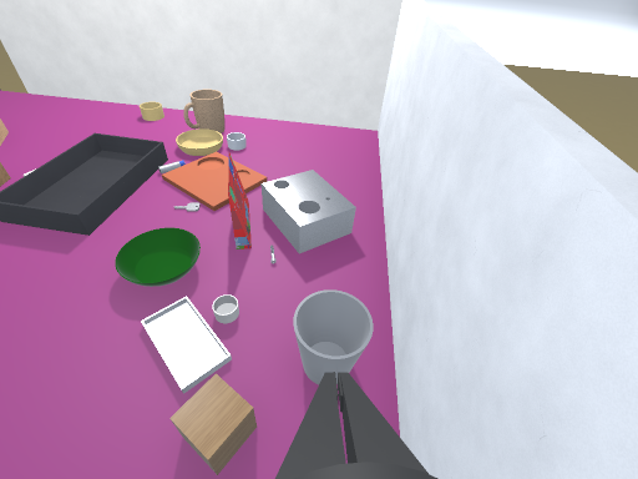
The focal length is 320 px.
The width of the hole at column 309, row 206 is 1.4 in.
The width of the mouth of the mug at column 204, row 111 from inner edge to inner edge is 2.6 in.
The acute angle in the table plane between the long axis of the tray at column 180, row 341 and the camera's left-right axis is 47°.
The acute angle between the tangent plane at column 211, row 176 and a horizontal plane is 3°.
